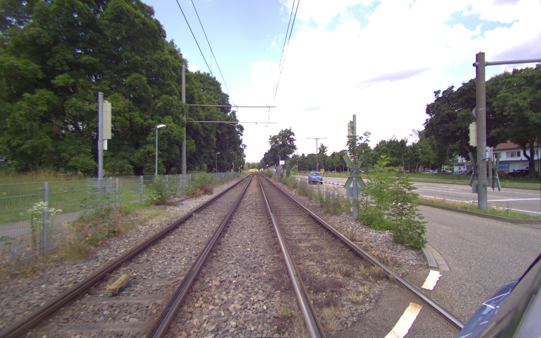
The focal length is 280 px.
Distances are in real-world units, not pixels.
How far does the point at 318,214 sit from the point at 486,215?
558 centimetres

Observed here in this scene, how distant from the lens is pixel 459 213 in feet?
33.4

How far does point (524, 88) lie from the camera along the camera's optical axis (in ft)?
102

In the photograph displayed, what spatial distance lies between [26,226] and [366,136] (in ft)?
33.3

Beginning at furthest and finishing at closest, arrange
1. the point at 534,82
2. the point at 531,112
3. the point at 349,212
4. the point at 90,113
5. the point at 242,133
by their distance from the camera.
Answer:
1. the point at 242,133
2. the point at 534,82
3. the point at 531,112
4. the point at 90,113
5. the point at 349,212

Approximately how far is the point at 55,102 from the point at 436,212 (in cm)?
2273

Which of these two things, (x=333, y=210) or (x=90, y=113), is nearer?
(x=333, y=210)

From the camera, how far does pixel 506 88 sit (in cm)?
3219

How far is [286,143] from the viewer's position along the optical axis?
73.6 m

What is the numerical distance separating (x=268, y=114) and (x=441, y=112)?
85.4ft

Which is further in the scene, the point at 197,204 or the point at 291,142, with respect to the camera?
the point at 291,142

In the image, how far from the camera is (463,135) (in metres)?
41.6

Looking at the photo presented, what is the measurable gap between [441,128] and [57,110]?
43638 mm

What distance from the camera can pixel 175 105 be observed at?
24.0 meters

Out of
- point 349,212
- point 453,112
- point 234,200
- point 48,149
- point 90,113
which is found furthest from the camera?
point 453,112

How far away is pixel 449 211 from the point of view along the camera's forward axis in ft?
34.6

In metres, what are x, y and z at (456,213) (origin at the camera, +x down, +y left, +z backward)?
(1.67, -6.97, -10.28)

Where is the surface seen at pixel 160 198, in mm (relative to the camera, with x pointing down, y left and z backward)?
(1394, 4662, -12259)

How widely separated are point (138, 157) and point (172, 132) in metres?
2.99

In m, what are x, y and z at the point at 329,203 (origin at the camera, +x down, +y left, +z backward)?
(1.40, -2.42, -10.73)

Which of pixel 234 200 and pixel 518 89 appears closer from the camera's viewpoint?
pixel 234 200

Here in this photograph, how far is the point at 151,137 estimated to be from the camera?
21.0 metres

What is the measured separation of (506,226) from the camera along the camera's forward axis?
7.74 metres
